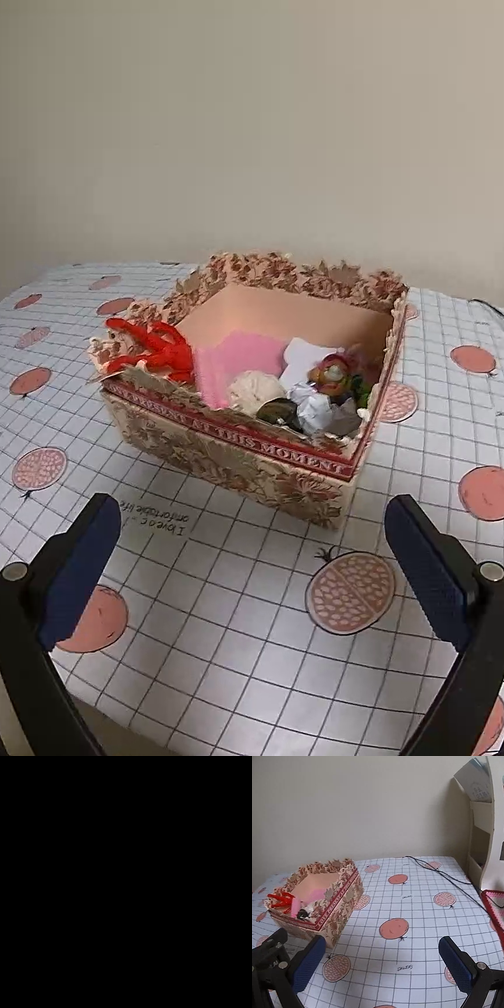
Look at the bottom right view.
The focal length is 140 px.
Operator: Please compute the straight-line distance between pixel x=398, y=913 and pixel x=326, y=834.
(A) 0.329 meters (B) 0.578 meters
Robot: B
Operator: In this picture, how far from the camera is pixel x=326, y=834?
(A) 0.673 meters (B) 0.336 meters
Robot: A
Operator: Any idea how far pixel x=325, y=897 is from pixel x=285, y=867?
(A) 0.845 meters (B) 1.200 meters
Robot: A
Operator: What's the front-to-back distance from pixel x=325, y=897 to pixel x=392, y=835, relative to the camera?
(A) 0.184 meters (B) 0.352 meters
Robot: B
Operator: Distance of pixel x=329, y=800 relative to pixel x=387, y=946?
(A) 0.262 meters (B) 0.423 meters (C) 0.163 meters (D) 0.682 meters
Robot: D
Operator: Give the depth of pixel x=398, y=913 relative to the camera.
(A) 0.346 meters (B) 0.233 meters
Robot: A
